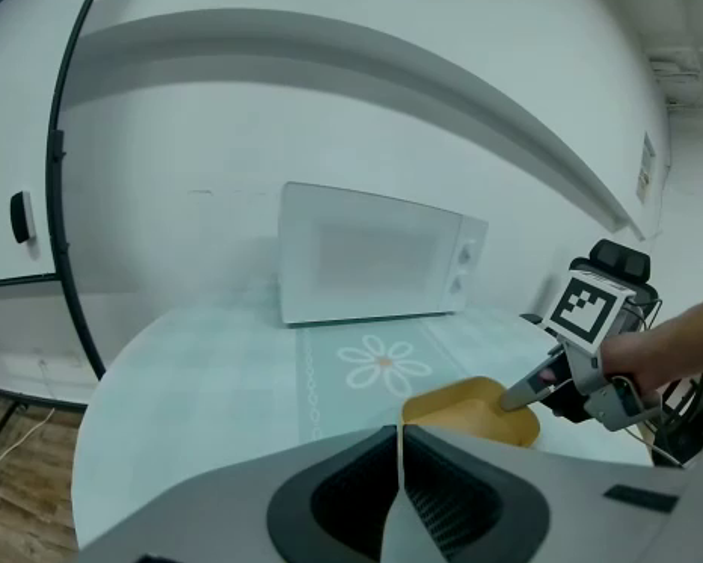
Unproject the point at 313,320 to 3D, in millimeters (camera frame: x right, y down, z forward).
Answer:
(-74, 74, 433)

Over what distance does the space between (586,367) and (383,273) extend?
1.177ft

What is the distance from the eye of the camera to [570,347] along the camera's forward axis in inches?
5.80

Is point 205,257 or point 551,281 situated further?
point 551,281

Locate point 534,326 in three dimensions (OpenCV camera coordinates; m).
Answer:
(0.558, 0.126, 0.548)

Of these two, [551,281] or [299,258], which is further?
[551,281]

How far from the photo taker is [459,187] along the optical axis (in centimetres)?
81.4

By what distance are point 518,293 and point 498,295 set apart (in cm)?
17.0

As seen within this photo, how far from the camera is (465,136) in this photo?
2.451 feet

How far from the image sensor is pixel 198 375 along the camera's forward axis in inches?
11.35

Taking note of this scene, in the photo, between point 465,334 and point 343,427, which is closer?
point 343,427

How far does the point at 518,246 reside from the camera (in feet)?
3.17

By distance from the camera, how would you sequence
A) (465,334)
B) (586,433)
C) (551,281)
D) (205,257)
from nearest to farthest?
(586,433) < (465,334) < (205,257) < (551,281)

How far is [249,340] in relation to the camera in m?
0.38

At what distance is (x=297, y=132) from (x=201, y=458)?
2.607 feet

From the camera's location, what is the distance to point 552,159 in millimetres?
837

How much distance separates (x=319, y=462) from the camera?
0.217ft

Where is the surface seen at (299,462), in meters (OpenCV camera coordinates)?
(-0.021, 0.064, 0.067)

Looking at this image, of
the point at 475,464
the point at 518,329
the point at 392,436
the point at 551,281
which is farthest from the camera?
the point at 551,281

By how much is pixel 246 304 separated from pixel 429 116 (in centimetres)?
83.1

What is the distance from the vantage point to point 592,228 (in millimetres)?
1062

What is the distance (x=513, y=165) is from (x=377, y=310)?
94.7 centimetres

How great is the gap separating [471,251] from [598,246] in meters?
1.08
